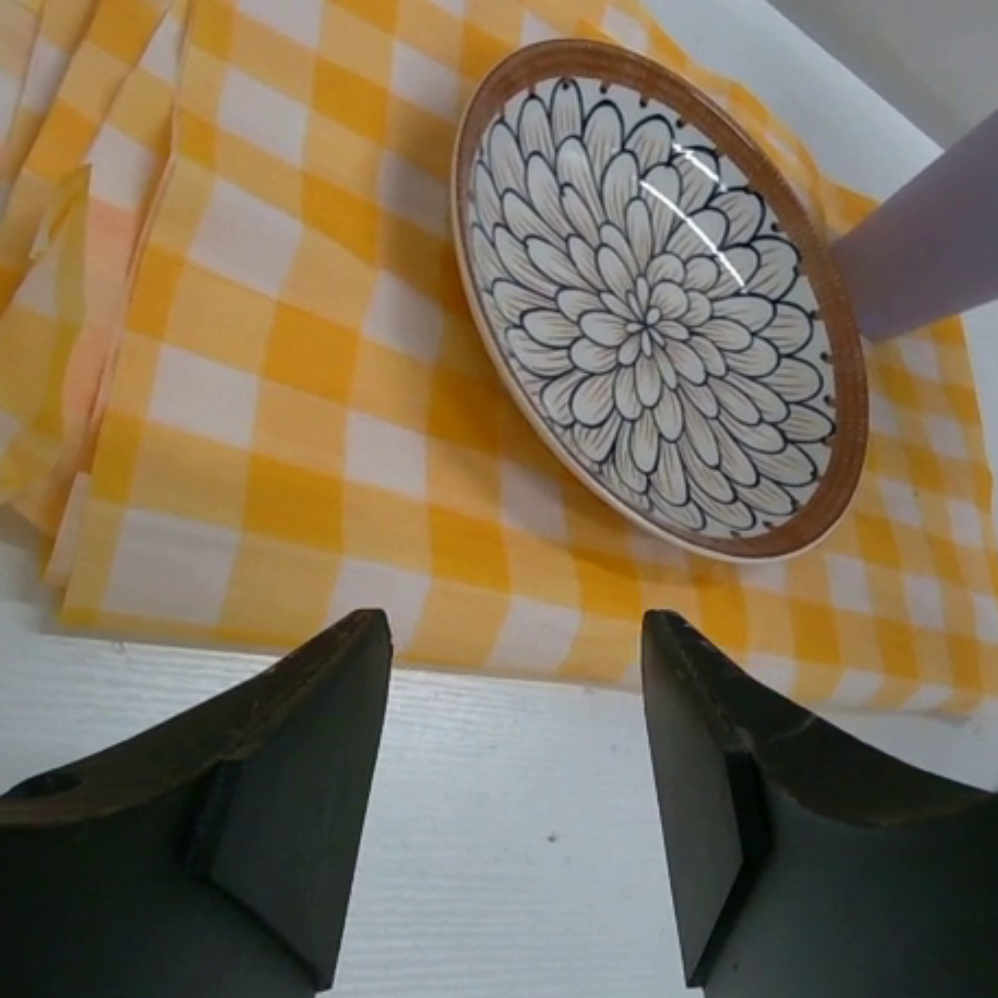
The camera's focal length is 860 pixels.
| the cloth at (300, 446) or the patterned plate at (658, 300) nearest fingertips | The cloth |
